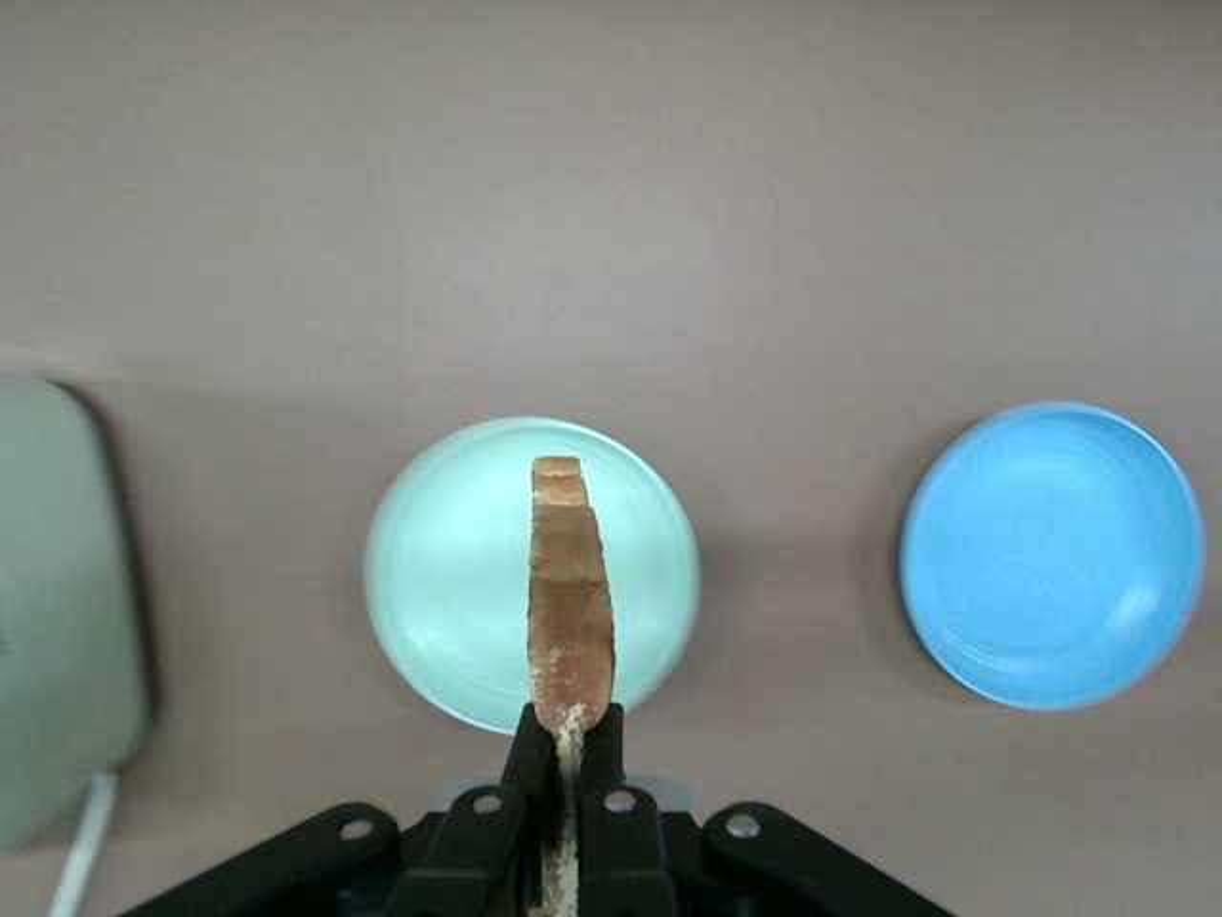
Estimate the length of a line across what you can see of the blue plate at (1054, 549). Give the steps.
True span ~ 20.2 cm
Edges: (1053, 404), (1053, 709)
Apparent span = 709 - 404 = 305 px
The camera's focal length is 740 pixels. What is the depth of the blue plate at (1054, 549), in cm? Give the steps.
Distance from the camera = focal length * true span / apparent span = 740 * 20.2 / 305 = 49.0 cm
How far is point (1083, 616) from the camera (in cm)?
49.0
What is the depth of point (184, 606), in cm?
47.1
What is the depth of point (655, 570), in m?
0.475
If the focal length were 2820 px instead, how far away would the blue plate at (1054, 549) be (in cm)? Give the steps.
Distance from the camera = focal length * true span / apparent span = 2820 * 20.2 / 305 = 186.8 cm
